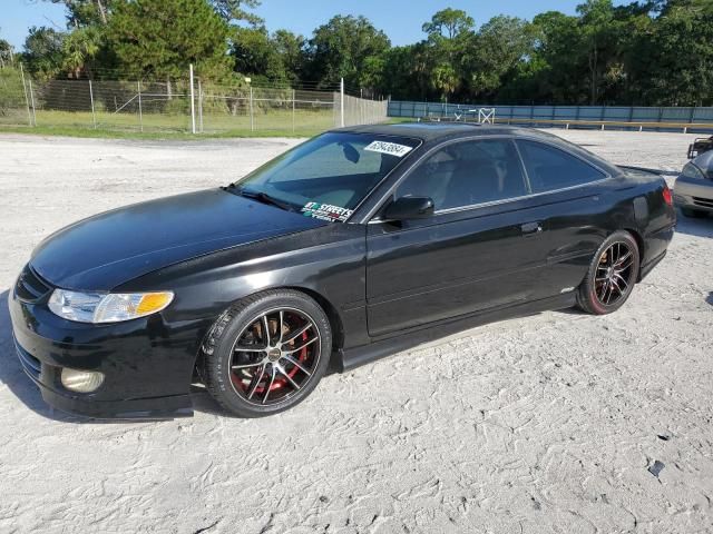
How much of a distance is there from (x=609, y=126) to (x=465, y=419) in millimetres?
46353

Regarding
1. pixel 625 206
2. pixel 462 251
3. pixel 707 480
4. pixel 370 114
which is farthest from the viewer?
pixel 370 114

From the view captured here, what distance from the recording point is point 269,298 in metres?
2.90

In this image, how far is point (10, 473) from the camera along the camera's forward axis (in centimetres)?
252

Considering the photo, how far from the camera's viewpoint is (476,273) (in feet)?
12.0

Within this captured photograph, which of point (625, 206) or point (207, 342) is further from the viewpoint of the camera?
point (625, 206)

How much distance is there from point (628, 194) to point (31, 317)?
161 inches

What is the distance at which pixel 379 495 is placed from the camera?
2473mm

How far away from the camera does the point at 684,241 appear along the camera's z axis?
696cm

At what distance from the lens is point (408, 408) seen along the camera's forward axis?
3.16 metres

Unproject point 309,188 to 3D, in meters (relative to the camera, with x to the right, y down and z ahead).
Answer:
(-0.31, -0.52, 3.85)

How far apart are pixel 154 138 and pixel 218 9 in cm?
5473

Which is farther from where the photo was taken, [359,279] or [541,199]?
[541,199]

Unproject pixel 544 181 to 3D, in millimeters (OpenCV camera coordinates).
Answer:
(1305, -593, 4066)

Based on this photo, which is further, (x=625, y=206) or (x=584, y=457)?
(x=625, y=206)

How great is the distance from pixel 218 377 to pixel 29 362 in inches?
37.1

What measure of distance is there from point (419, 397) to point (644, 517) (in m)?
1.24

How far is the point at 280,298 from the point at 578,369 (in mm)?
1971

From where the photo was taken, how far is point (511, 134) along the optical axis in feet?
13.4

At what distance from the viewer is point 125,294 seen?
8.77 feet

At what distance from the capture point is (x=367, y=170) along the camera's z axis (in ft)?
12.1

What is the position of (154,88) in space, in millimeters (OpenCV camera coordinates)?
(-9212, -8146, 26641)

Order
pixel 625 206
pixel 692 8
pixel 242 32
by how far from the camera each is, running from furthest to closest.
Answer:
pixel 242 32 → pixel 692 8 → pixel 625 206
